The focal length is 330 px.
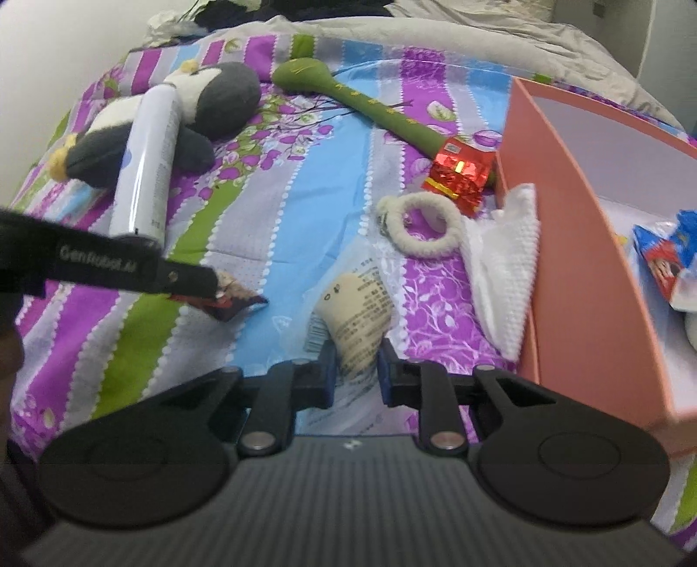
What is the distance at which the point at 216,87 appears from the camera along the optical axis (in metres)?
0.344

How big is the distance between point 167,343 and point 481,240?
0.815 ft

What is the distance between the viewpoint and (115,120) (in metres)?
0.295

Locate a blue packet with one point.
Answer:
(667, 257)

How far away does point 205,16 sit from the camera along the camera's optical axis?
1.192 metres

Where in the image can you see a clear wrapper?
(357, 314)

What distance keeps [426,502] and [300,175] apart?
321 mm

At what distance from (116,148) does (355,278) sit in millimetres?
348

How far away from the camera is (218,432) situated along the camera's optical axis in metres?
0.069

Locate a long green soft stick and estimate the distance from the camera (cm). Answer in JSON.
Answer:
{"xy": [370, 105], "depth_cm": 39.1}

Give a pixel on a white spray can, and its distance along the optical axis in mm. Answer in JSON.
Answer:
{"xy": [144, 166], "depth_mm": 261}

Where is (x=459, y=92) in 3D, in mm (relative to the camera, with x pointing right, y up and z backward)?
(177, 297, -458)

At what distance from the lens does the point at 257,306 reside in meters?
0.231

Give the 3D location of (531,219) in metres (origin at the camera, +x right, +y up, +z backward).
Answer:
(0.114, 0.033, -0.182)

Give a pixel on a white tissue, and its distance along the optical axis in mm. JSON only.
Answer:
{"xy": [510, 271], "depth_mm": 191}

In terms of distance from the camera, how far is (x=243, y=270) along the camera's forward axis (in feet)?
0.839

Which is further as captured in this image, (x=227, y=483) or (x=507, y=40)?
(x=507, y=40)

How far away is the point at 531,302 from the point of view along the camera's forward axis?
18.1cm

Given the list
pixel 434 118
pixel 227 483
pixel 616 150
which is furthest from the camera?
pixel 434 118

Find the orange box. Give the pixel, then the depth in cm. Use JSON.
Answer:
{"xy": [580, 271], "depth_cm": 12.4}

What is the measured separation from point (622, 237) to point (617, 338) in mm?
212

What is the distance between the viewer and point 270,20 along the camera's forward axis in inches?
21.97

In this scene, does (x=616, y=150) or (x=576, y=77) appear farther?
(x=576, y=77)
